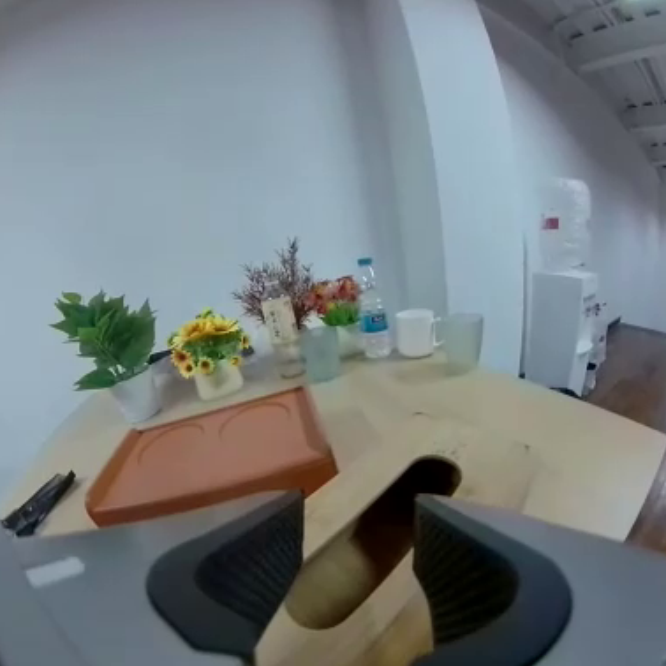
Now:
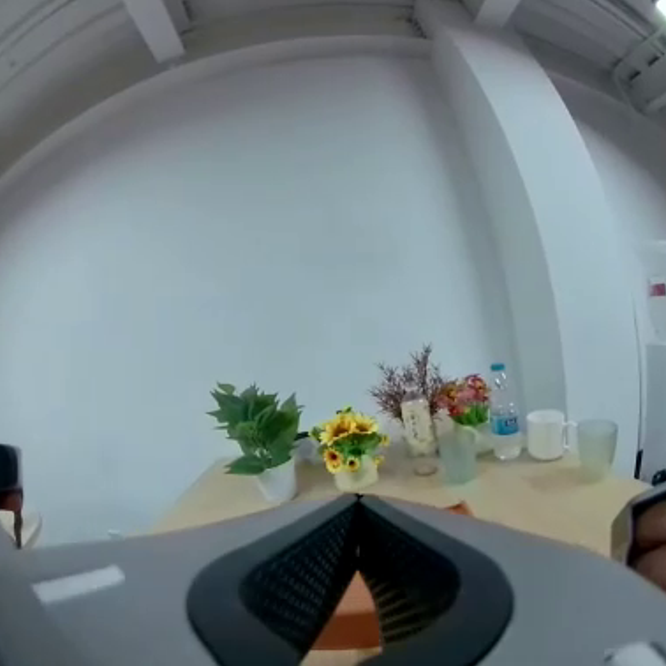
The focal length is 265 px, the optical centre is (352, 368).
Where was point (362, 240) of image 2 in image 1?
[242, 142]
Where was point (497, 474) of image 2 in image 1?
[364, 372]
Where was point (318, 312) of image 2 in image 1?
[189, 220]
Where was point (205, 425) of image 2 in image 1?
[75, 359]
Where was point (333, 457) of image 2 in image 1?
[183, 358]
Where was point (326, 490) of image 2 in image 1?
[191, 403]
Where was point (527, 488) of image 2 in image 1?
[392, 382]
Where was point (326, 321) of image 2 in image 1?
[198, 230]
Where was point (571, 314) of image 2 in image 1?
[458, 230]
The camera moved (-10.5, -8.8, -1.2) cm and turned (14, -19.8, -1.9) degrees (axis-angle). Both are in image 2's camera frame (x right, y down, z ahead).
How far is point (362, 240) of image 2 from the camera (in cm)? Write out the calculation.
Same point in image 1: (242, 142)
Lens distortion: too large to triangulate
Depth by eye ≈ 101.1 cm
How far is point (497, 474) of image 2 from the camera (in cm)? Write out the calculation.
Same point in image 1: (364, 372)
Lens distortion: too large to triangulate
Depth by eye ≈ 51.2 cm
